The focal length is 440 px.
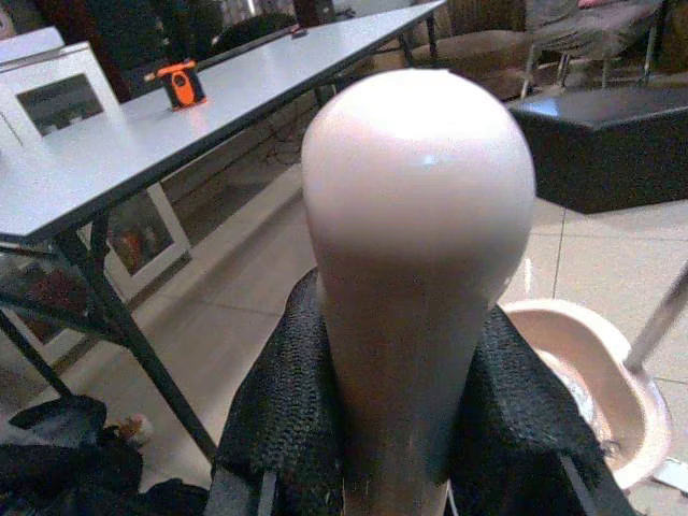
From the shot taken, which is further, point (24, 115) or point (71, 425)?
point (24, 115)

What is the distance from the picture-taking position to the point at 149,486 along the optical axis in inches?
36.09

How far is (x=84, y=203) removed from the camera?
0.535m

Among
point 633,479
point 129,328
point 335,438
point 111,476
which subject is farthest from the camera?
point 111,476

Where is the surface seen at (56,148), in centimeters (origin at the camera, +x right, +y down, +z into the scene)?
(-58.6, -22.7, 88.2)

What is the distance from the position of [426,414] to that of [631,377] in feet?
1.668

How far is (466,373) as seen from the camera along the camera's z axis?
61 millimetres

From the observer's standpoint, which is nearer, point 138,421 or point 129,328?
point 129,328

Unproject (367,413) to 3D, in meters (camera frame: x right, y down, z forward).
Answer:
(0.003, 0.021, 0.061)

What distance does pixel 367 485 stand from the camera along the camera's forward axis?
0.074m

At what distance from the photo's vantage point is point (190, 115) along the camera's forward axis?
825 mm

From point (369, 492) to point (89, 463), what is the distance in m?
0.957

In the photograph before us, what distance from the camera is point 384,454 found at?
6.6cm

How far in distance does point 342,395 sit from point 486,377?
0.068 feet

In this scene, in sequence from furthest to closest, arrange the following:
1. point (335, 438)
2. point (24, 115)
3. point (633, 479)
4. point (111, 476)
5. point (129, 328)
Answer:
point (24, 115), point (111, 476), point (129, 328), point (633, 479), point (335, 438)

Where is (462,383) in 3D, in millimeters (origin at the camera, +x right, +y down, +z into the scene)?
(16, 17, 61)

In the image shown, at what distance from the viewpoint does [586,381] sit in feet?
1.718

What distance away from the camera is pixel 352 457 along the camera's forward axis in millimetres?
70

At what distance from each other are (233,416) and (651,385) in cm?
52.5

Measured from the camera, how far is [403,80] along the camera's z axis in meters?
0.060

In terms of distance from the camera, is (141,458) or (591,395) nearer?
(591,395)

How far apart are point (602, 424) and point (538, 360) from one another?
0.535 meters

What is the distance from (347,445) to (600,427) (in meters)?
0.545
